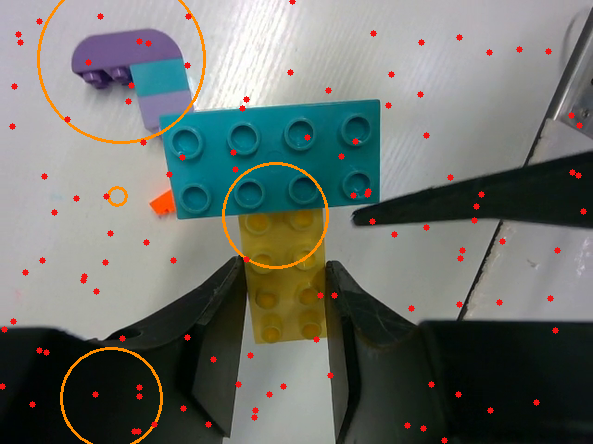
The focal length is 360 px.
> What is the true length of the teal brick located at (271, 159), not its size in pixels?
2.5 inches.
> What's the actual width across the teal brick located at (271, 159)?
1.2 inches.
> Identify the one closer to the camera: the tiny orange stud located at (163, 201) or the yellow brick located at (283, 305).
The yellow brick.
